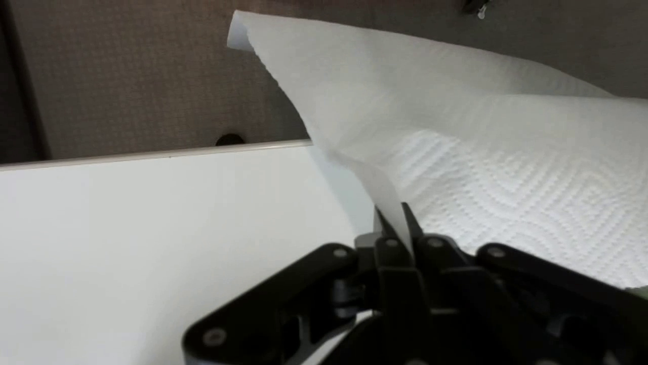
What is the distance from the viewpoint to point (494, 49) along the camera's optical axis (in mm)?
959

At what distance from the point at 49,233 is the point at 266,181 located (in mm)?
161

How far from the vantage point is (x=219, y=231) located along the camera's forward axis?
0.265 metres

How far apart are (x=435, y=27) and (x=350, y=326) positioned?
97.2cm

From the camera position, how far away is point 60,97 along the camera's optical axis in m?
0.976

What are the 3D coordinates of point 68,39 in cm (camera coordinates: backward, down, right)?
(-93.7, -36.7, -65.3)

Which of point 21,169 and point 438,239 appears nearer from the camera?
point 438,239

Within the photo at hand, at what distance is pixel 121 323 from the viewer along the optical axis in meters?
0.284

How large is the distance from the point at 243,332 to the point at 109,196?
0.722ft

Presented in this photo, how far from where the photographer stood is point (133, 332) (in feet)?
0.937

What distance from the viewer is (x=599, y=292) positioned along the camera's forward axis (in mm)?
101

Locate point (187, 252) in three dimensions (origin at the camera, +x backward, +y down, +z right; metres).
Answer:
(-0.269, 0.049, -0.101)

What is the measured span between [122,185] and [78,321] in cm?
11.7

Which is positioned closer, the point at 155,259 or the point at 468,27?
the point at 155,259

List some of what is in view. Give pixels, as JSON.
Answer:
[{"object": "white sheet", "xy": [505, 168]}]

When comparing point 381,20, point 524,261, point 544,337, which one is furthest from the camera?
point 381,20

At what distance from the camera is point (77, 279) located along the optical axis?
10.84 inches

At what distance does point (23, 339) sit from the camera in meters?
0.288
